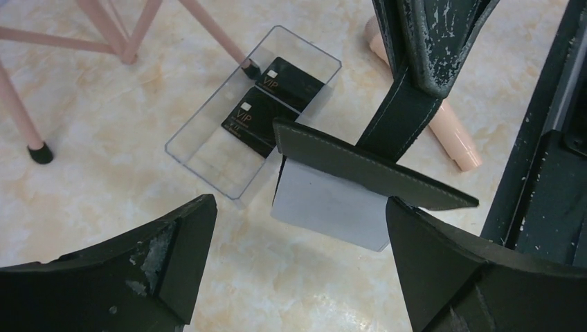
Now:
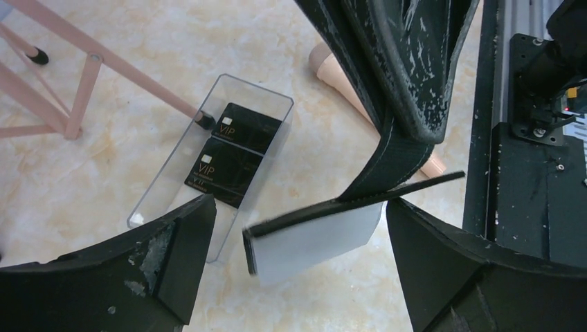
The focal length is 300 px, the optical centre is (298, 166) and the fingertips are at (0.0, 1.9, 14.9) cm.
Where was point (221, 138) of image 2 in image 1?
[263, 90]
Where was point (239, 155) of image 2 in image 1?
[277, 108]
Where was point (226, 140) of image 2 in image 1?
[267, 92]
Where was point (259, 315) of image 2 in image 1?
[267, 260]
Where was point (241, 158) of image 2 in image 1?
[278, 112]
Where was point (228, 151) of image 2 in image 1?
[268, 103]
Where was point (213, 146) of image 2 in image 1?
[254, 95]
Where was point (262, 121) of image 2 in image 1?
[306, 80]
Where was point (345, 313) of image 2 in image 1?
[347, 278]
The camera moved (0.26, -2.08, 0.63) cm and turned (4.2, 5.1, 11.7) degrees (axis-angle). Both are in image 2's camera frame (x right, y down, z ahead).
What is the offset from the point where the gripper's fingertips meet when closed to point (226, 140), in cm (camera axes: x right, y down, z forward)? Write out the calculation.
Match in image 1: (267, 92)
Lens distortion: small
Corrected for the turn = (267, 92) rotated by (-4.2, -5.1, -11.7) degrees = (228, 124)
Parallax in y = 124 - 140 = -16 px
Pixels from centre = 124 - 166 = -42 px
Depth = (focal length * move down - pixels from centre * move ahead) / parallax = (300 * (-2.08) - (-42) * 0.63) / (-16) = (-624 - (-26.46)) / (-16) = -597.54 / (-16) = 37.3 cm
Right of the camera = (x - centre x) * depth / focal length = (226 - 298) * 37.3 / 300 = -9.0 cm
Down from the camera = (y - centre y) * depth / focal length = (140 - 166) * 37.3 / 300 = -3.2 cm
From the fingertips = (right, down, depth) - fingertips = (-9.0, -3.2, 37.3) - (0.0, 1.9, 14.9) = (-9.0, -5.1, 22.4) cm
Between the fingers? no
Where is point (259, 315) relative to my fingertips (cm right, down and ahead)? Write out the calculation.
Match in image 1: (267, 260)
Lens distortion: small
Corrected for the turn = (267, 260) rotated by (-4.2, -5.1, -11.7) degrees = (262, 293)
Parallax in y = 293 - 315 = -22 px
Pixels from centre = 293 - 166 = 127 px
Depth = (focal length * move down - pixels from centre * move ahead) / parallax = (300 * (-2.08) - 127 * 0.63) / (-22) = (-624 - 80.01) / (-22) = -704.01 / (-22) = 32.0 cm
Right of the camera = (x - centre x) * depth / focal length = (259 - 298) * 32.0 / 300 = -4.2 cm
Down from the camera = (y - centre y) * depth / focal length = (315 - 166) * 32.0 / 300 = 15.9 cm
From the fingertips = (right, down, depth) - fingertips = (-4.2, 15.9, 32.0) - (0.0, 1.9, 14.9) = (-4.2, 14.0, 17.1) cm
Between the fingers? no
